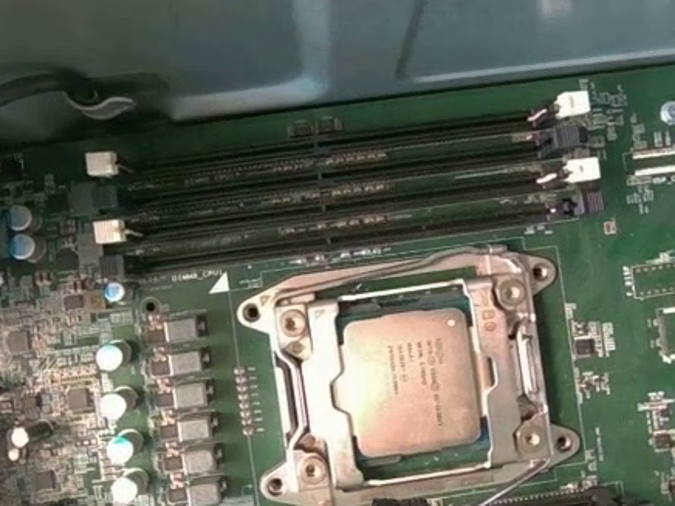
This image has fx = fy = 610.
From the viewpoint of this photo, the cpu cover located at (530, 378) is 18.8 cm away.
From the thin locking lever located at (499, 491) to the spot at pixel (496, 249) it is 7.8 cm.
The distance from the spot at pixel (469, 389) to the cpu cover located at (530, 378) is 2.0 cm.
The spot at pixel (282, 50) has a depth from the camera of 16.6 cm.
